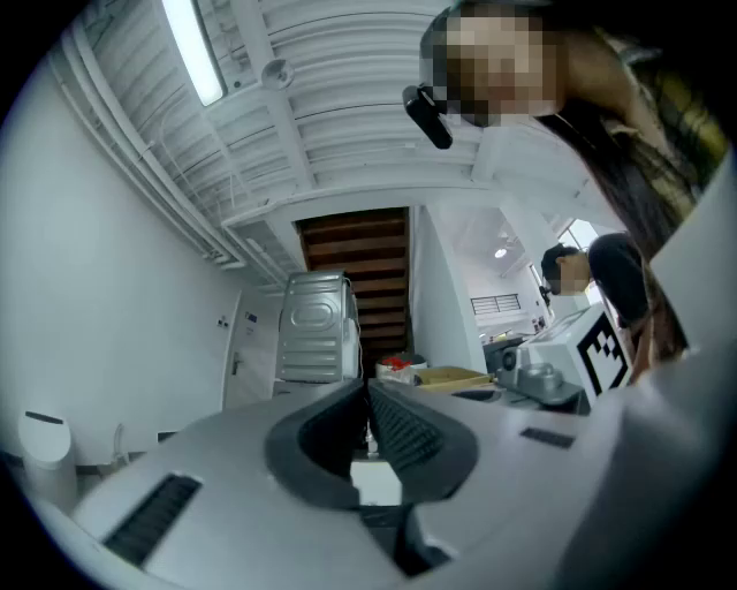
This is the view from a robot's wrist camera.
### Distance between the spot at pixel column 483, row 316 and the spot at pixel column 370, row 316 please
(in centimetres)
231.1 centimetres

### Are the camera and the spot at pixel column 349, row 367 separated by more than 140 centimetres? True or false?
False

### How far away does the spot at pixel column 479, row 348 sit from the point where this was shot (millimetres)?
953 millimetres

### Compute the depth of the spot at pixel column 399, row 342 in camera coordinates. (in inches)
113.3 inches

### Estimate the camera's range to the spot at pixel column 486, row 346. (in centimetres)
100.9 centimetres

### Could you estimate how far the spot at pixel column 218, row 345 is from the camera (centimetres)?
180.8 centimetres

